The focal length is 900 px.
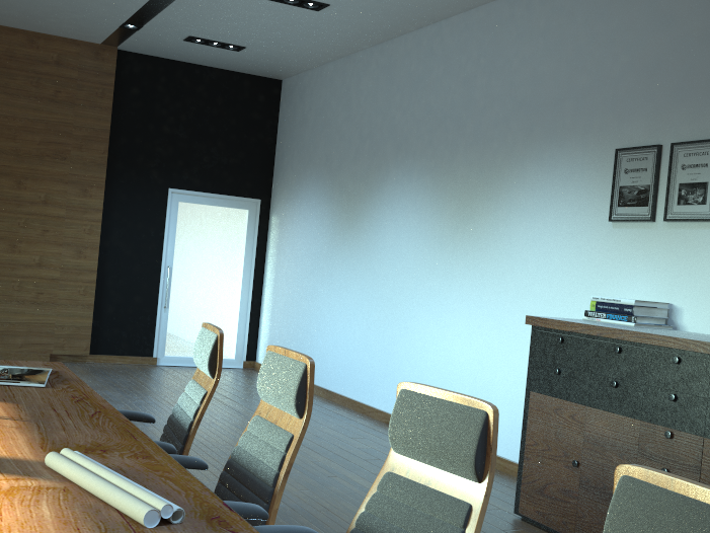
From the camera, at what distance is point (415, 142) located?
8.37 metres

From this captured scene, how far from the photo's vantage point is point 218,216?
11.2 m

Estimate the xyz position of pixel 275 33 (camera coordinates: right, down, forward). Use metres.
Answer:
(-0.81, -2.37, 9.14)

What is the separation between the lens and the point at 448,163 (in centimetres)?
785

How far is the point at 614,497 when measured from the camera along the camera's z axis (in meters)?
1.66

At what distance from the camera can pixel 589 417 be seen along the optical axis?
197 inches

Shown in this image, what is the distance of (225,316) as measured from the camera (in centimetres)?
1127

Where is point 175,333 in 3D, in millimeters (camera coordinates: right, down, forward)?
(-2210, 830, 10983)

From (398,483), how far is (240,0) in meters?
6.42

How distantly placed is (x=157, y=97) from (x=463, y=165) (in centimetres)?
466

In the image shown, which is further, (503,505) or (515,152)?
(515,152)

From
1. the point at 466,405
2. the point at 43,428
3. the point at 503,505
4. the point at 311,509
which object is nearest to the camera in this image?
the point at 466,405

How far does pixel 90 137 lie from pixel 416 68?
13.4 ft

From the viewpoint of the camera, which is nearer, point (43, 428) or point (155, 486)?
point (155, 486)

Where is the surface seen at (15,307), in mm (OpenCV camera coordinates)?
(-3826, 462, 9985)

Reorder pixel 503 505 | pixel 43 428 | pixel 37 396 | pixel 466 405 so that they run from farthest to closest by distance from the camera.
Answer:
pixel 503 505, pixel 37 396, pixel 43 428, pixel 466 405

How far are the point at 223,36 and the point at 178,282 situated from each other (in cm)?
313

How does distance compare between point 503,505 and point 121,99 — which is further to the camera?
point 121,99

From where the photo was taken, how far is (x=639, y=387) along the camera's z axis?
15.4ft

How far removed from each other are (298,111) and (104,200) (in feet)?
8.36

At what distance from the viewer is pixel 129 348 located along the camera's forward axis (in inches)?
421

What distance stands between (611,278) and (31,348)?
6.81m

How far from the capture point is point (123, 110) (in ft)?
34.6
